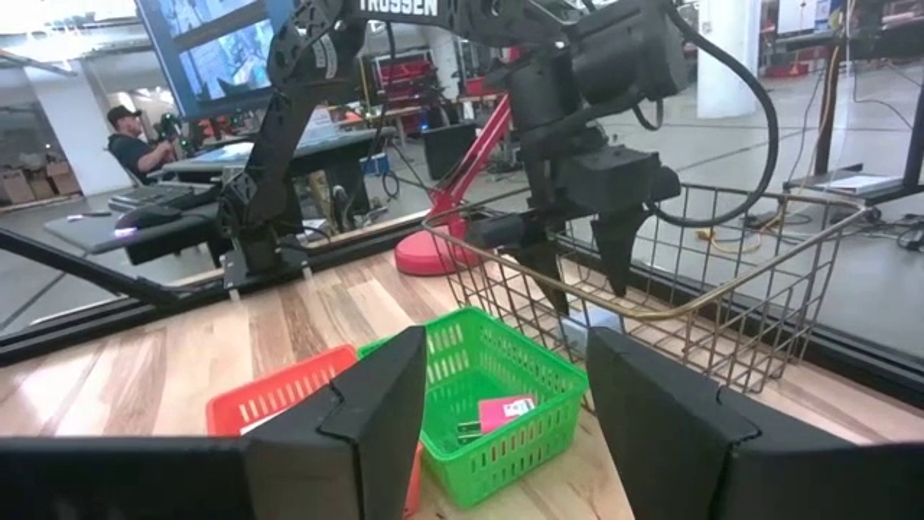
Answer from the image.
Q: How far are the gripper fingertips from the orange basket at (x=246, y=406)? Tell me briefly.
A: 11.9 in in a straight line.
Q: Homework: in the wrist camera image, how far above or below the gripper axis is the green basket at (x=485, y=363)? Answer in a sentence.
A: Go 6.6 in down.
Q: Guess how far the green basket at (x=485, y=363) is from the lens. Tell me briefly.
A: 16.1 in.
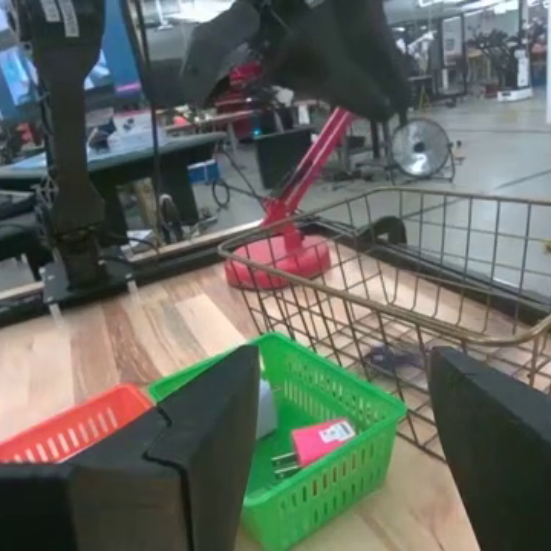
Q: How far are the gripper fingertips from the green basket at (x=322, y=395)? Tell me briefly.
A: 10.5 in in a straight line.
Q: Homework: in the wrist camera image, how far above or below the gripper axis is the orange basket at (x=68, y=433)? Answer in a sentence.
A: Go 6.5 in down.
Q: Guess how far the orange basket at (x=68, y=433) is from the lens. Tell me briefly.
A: 13.5 in.
